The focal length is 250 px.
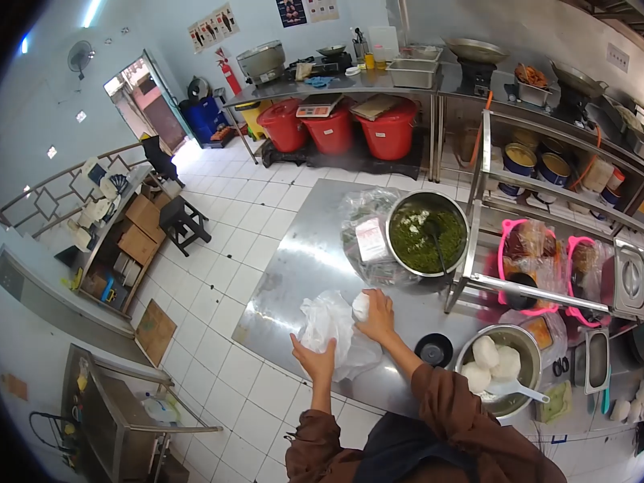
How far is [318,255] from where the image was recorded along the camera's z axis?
0.780 m

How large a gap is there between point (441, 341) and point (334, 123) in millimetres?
1883

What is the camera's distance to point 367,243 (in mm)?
689

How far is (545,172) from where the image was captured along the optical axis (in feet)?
4.165

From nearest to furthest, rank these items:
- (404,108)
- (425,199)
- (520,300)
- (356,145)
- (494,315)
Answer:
(520,300)
(494,315)
(425,199)
(404,108)
(356,145)

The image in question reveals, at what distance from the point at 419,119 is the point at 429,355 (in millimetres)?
2381

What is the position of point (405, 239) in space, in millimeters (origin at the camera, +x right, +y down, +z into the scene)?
(235, -5, 667)

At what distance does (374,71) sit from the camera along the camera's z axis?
1.692 m

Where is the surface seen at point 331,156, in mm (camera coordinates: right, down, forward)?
(76, -800, 2223)

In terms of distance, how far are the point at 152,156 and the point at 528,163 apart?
391.3 centimetres

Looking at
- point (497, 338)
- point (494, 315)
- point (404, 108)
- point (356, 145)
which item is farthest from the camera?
point (356, 145)

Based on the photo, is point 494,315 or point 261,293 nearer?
point 494,315

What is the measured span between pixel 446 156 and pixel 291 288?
6.546ft

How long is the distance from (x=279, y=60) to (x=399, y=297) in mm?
2440

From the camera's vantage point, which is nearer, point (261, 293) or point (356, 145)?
point (261, 293)

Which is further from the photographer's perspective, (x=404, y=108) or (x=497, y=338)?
(x=404, y=108)

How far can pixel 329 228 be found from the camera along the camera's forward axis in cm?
82.3

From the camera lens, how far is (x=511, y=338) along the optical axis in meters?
0.451

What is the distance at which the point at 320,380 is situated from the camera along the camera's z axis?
1.448ft

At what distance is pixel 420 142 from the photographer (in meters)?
2.050

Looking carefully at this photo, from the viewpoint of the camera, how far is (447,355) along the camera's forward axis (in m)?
0.494

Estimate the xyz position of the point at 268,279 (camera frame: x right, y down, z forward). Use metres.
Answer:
(-0.175, 0.124, 0.784)

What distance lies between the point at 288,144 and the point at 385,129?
104.7 centimetres
